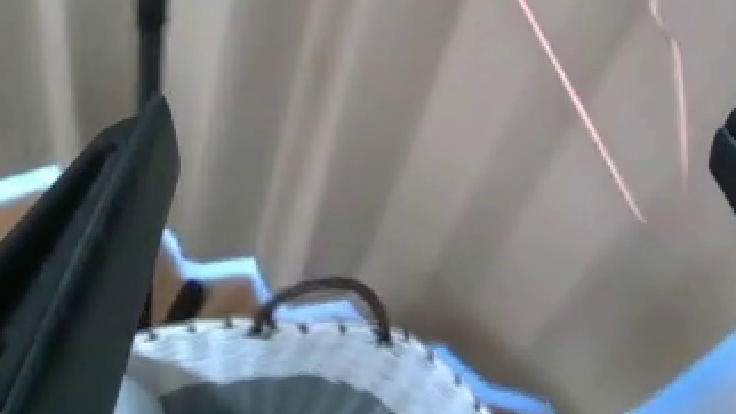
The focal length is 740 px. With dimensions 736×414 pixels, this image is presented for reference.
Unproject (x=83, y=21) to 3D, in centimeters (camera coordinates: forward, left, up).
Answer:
(97.3, 37.1, 24.3)

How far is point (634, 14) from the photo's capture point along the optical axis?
79.1cm

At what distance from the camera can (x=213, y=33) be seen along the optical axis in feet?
2.948

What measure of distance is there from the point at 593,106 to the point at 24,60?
78.5 centimetres

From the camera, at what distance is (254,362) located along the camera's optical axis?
0.866 metres

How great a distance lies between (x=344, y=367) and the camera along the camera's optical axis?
88.8 centimetres

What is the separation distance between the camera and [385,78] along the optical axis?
0.931 metres

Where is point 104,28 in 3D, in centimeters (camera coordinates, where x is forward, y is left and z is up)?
(96.9, 34.2, 23.3)

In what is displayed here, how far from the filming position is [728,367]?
3.168 feet

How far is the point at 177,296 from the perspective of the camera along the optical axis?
1262 millimetres

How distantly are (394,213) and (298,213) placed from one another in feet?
0.478

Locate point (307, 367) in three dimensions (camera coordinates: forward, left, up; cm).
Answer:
(88.8, 7.0, -18.5)

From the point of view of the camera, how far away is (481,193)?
3.499 ft

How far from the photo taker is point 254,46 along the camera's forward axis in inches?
35.99
